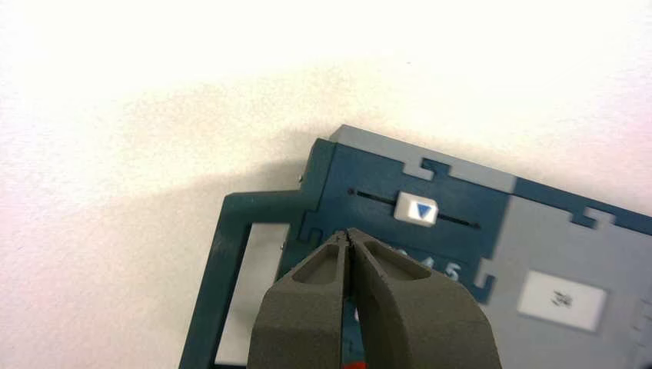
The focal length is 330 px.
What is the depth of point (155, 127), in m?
0.242
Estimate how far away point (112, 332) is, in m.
0.250
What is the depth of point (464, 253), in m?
0.179
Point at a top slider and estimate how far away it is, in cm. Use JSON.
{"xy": [415, 211], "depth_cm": 17.3}
